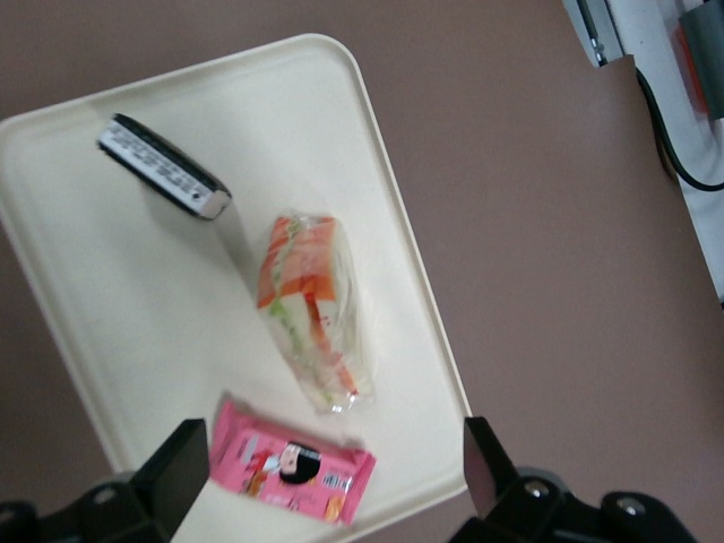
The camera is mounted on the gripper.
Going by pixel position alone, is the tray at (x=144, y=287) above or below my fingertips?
In the camera image, the tray at (x=144, y=287) is above the fingertips.
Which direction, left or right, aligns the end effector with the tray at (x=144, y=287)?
Going by the photo, left.
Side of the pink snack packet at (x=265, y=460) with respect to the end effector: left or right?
Left, as far as I can tell.
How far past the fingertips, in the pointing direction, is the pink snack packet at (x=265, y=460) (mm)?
139 millimetres along the approach axis.
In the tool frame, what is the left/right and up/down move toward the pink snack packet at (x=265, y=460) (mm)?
It's 63 millimetres to the left and 99 millimetres down in the gripper's frame.
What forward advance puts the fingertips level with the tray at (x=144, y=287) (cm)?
16.6 centimetres along the approach axis.
